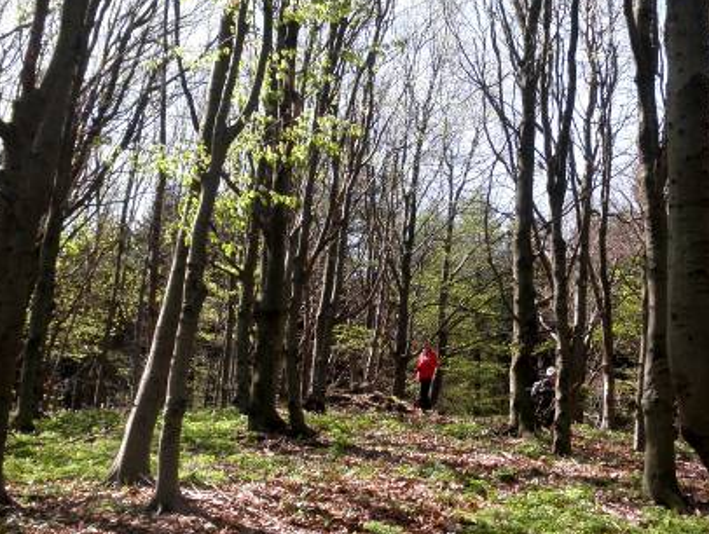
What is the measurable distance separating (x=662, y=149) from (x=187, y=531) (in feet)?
22.3

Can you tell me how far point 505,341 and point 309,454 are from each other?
1856 cm

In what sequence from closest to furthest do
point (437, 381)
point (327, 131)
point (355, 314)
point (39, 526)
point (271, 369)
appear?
point (39, 526), point (327, 131), point (271, 369), point (437, 381), point (355, 314)

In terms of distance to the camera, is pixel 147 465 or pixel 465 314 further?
pixel 465 314

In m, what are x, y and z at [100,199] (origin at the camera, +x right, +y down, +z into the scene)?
(-7.35, -1.94, 21.09)

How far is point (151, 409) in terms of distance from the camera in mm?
8037

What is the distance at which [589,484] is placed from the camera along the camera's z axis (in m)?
9.18

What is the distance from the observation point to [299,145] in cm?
914

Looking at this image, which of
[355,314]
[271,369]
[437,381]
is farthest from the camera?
[355,314]

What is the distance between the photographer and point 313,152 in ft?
45.6

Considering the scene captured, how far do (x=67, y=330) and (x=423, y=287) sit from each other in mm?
12780

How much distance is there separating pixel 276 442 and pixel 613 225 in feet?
59.8

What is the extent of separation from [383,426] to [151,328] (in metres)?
14.2

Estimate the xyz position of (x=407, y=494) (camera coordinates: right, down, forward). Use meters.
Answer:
(0.62, 2.64, 8.39)

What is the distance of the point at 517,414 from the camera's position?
13466 millimetres

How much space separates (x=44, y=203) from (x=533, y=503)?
5.91 metres

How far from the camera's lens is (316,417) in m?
15.1

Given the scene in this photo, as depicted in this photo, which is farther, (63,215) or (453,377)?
(453,377)

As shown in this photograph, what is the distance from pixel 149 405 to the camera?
316 inches

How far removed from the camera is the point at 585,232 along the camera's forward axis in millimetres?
14349

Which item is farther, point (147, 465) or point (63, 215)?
point (63, 215)

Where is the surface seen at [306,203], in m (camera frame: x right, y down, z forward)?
(-0.82, -1.08, 12.41)

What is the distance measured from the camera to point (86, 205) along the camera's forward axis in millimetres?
16667
